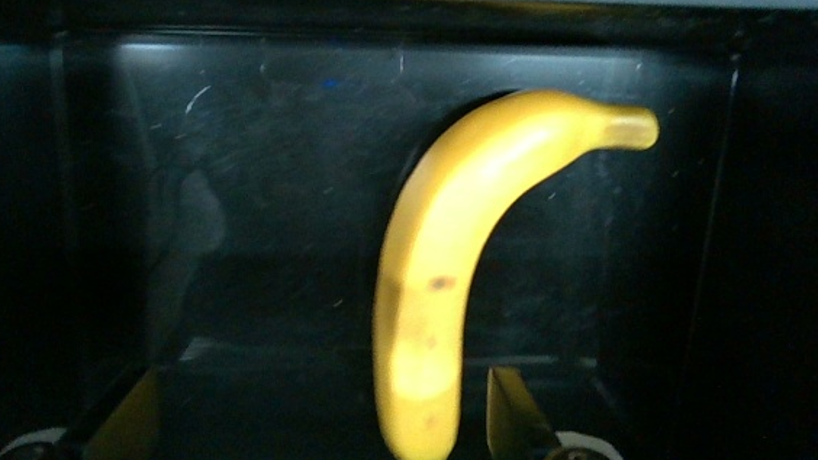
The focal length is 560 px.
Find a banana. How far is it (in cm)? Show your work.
Position in the image: (454, 266)
Endpoints: (375, 396), (574, 95)
Apparent size = sqrt((574 - 375)**2 + (396 - 95)**2) = 361 px
Physical size ~ 15.2 cm
Distance = focal length * physical size / apparent size = 560 * 15.2 / 361 = 23.6 cm
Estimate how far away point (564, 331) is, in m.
0.274
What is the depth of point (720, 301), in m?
0.255
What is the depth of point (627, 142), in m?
0.224
